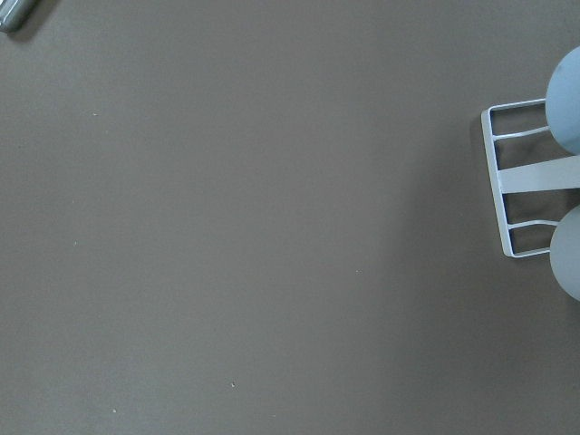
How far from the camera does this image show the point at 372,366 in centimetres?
37.6

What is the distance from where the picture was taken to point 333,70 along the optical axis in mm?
377

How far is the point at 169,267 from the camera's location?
377mm

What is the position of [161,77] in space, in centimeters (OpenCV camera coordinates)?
(-11.5, -12.8, 37.7)

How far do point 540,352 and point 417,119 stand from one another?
0.236 meters

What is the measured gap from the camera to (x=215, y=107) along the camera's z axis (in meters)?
0.377

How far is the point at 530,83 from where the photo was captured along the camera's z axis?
375mm

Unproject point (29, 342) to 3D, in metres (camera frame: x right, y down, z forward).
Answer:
(-0.235, 0.110, 0.378)

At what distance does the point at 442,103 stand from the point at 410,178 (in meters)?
0.072

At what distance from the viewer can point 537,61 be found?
375mm

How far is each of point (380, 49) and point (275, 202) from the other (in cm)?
16.6

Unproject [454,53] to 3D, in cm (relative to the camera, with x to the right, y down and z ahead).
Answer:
(14.7, -14.9, 37.6)

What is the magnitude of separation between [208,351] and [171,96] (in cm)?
23.0

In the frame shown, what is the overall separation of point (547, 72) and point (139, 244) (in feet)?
1.301

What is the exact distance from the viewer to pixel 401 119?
1.234ft

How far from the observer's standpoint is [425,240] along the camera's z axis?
14.79 inches

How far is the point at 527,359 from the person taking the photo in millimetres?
375

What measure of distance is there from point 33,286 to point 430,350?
0.360 metres
